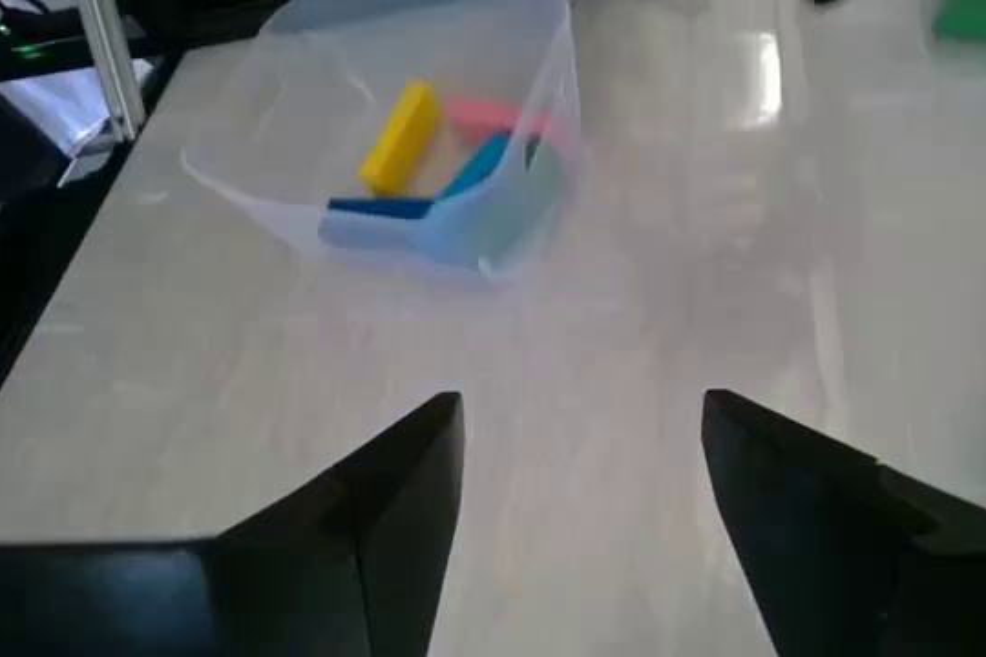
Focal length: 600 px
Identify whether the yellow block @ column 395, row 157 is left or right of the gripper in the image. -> left
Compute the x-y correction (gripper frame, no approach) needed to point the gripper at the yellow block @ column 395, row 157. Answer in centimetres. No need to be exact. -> 9 to the left; 3 up
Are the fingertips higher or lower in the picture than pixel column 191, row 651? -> higher
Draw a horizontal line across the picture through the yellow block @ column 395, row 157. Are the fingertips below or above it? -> below
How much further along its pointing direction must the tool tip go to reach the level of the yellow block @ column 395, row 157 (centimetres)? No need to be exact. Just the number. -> 28
